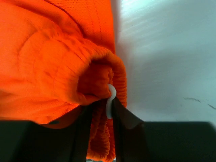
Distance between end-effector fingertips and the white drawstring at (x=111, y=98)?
approximately 2.5 centimeters

